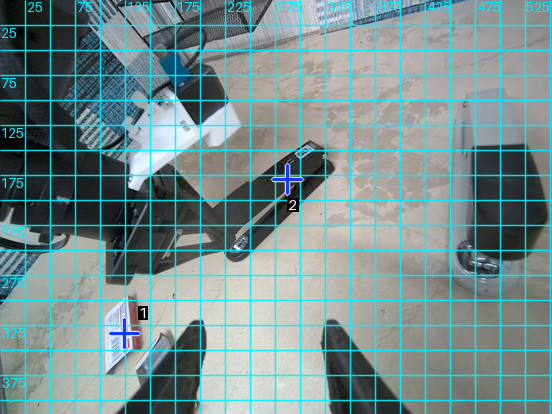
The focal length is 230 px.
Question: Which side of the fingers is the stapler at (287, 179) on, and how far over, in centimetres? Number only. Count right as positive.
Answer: +2.7

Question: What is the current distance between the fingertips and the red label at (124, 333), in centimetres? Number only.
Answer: 25.8

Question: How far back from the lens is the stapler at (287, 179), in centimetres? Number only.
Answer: 23.9

